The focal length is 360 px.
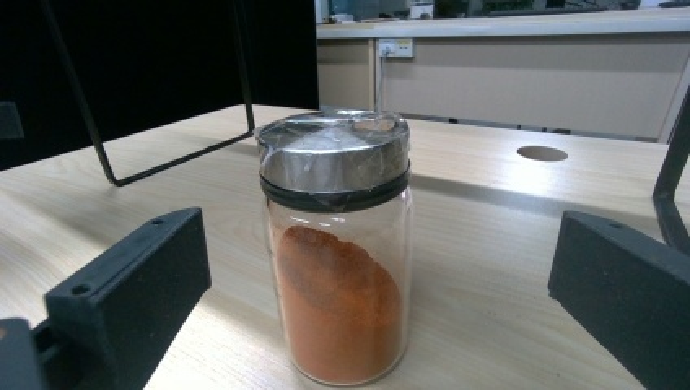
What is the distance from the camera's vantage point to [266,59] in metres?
1.40

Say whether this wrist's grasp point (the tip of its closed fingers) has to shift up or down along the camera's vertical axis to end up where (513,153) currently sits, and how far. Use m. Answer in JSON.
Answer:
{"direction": "up", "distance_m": 0.070}

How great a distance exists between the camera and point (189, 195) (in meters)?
0.45

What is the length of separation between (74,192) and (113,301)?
51.5cm

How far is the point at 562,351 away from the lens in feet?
0.71

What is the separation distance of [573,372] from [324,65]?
2.02 meters

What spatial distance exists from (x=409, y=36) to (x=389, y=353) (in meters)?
1.71

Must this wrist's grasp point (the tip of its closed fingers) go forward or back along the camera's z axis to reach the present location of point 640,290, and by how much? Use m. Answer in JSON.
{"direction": "back", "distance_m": 0.043}

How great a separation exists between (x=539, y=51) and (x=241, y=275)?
1.54 metres

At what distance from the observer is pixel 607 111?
53.24 inches

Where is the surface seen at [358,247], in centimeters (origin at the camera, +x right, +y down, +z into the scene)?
(0.7, 2.5, 16.5)

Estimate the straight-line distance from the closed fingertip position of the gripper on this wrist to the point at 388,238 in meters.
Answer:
0.06

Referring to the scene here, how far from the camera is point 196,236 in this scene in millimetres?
85

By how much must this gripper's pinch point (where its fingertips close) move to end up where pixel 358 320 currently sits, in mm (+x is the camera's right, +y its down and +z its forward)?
(-1, 58, 69)

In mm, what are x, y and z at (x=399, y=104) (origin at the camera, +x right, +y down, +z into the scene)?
(288, -472, 1852)

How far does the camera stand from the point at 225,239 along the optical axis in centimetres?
34.8

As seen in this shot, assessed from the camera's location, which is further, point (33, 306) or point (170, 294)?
point (33, 306)

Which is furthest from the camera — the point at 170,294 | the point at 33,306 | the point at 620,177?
the point at 620,177

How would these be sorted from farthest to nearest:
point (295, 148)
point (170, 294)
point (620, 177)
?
1. point (620, 177)
2. point (295, 148)
3. point (170, 294)

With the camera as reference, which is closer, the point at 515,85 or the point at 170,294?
the point at 170,294

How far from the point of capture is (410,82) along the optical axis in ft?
5.80

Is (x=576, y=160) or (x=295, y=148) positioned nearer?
(x=295, y=148)

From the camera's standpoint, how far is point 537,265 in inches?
11.57

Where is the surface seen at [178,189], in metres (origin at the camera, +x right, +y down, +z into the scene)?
(-0.218, -0.007, 0.463)

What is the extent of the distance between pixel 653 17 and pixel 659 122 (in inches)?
14.42

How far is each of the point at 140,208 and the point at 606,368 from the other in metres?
0.46

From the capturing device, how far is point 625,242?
73 millimetres
